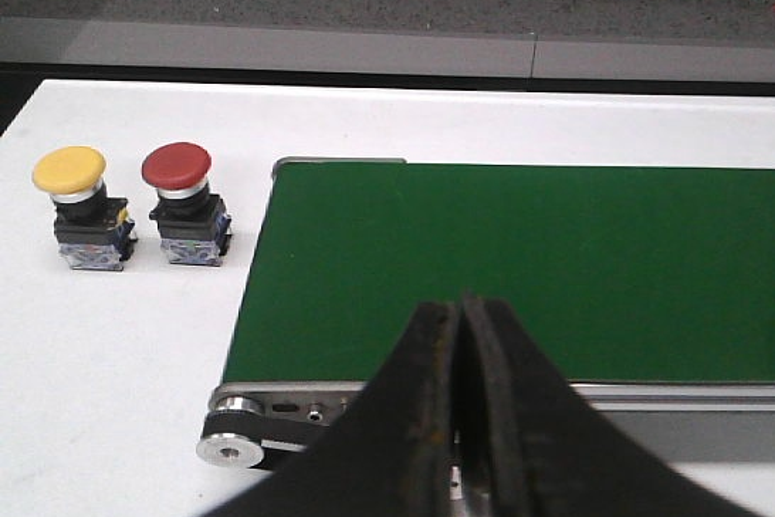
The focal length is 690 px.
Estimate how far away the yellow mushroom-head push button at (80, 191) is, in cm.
42.7
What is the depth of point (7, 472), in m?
0.341
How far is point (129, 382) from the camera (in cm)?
38.0
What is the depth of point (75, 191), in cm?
39.3
